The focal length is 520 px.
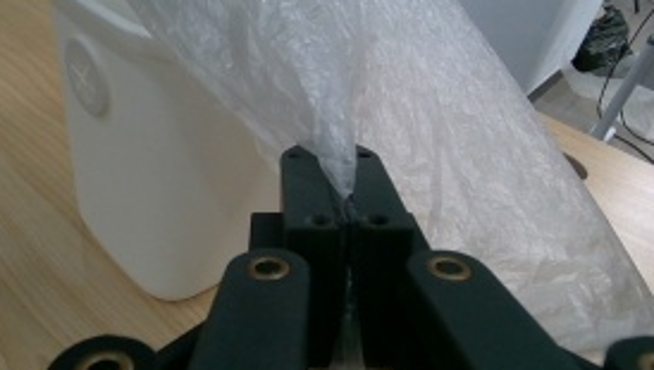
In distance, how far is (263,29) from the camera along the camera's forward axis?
0.438 ft

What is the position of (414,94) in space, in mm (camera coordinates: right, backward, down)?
(25, -152, -26)

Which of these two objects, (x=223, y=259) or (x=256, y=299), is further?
(x=223, y=259)

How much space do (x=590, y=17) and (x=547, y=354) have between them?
98.04 inches

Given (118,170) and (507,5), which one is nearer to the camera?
(118,170)

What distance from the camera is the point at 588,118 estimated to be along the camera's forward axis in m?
2.028

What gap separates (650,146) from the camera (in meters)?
1.965

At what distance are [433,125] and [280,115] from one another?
50mm

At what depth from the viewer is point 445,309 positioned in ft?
0.210

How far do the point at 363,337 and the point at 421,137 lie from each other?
7.8 centimetres

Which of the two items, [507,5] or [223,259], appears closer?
[223,259]

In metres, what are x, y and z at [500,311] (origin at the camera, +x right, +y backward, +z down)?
(0.020, -0.064, 0.015)

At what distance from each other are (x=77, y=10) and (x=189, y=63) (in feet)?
0.263

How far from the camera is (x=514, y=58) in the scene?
1841mm

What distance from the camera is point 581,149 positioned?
1.673ft

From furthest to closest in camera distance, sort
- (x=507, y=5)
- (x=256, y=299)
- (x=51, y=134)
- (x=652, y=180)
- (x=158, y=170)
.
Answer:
(x=507, y=5), (x=652, y=180), (x=51, y=134), (x=158, y=170), (x=256, y=299)

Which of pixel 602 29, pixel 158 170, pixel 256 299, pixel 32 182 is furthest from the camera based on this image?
pixel 602 29

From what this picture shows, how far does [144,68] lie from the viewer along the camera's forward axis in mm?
181

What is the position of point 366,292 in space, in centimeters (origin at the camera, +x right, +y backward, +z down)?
(0.6, -8.0, 1.6)

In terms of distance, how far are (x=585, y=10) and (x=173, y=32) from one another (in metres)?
2.235

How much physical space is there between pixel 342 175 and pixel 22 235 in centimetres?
26.0

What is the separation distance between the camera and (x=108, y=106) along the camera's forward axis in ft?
0.675

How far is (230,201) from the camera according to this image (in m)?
0.240
